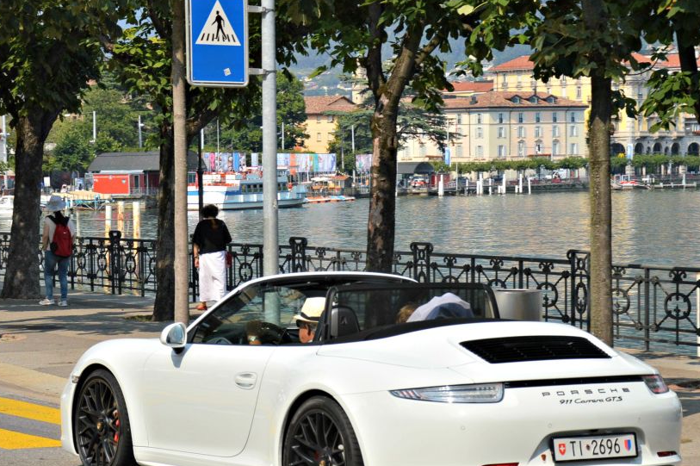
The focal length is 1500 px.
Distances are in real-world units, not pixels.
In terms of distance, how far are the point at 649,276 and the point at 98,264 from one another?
1768cm

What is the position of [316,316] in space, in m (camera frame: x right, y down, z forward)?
(-0.20, 0.49, 8.77)

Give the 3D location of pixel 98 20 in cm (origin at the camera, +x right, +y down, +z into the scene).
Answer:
(-341, -288, 2056)

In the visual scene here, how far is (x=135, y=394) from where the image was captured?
9.69 meters

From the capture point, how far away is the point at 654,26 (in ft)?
47.2

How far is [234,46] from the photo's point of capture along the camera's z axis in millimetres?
13690

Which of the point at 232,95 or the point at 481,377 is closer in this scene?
the point at 481,377

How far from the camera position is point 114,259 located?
1320 inches

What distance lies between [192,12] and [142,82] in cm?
1004

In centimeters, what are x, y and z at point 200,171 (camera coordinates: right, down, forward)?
(-253, -103, 2547)

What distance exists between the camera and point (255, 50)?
877 inches

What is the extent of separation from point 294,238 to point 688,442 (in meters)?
16.8

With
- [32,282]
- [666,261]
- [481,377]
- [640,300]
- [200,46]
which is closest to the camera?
[481,377]

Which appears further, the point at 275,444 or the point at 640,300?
the point at 640,300

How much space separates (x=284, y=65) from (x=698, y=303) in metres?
8.40

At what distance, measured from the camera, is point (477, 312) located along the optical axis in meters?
9.05

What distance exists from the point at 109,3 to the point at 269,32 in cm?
580

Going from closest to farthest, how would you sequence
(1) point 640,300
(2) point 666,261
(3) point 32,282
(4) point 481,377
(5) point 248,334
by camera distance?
(4) point 481,377
(5) point 248,334
(1) point 640,300
(3) point 32,282
(2) point 666,261

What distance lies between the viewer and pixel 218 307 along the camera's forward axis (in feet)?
30.9

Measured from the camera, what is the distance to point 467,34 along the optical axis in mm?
19256

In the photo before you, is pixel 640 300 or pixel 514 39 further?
pixel 640 300

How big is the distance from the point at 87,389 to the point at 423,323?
2.92m

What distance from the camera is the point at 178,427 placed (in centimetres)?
929
